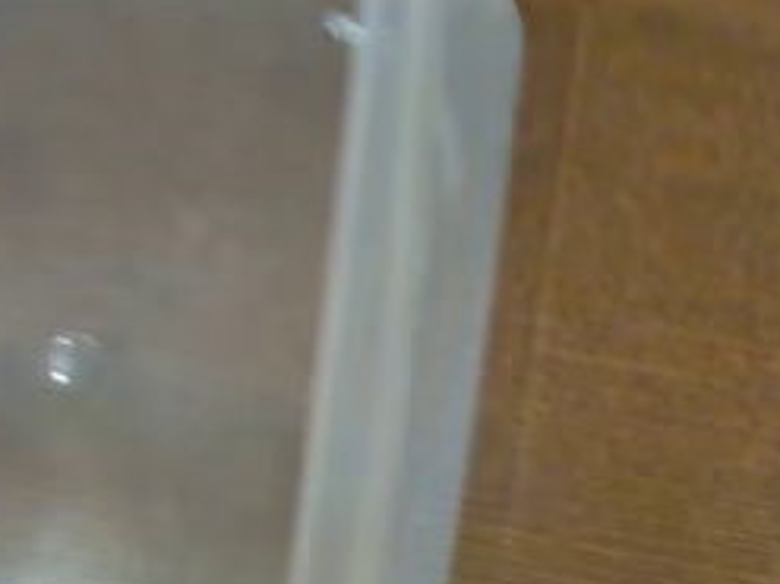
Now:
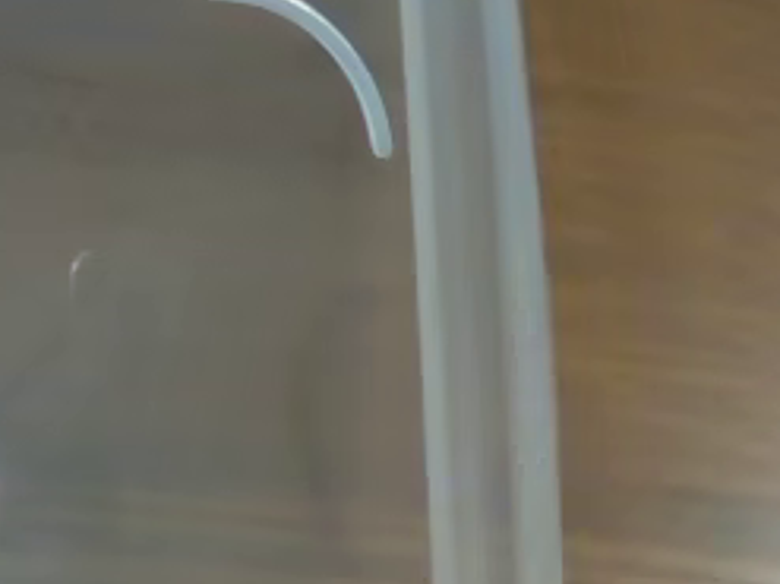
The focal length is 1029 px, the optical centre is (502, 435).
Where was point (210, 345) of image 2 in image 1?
[700, 581]
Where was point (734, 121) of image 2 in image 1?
out of view
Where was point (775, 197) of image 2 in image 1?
out of view
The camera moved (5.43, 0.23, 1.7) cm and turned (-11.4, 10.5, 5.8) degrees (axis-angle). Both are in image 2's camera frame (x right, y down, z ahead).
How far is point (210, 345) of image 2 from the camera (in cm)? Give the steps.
Match in image 1: (700, 581)
Lens distortion: small
With the camera's turn undone = (700, 581) rotated by (11.4, -10.5, -5.8) degrees = (511, 363)
Disparity in x = 511 - 210 = 301 px
Pixels from centre = 511 - 502 = 9 px
Depth = (focal length × move right - pixels from centre × move ahead) / disparity = (1029 × 5.43 - 9 × 1.7) / 301 = (5587.47 - 15.3) / 301 = 5572.17 / 301 = 18.5 cm
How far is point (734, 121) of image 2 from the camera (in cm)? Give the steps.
Match in image 1: out of view, so can't triangulate
Estimated depth ≈ 17.2 cm
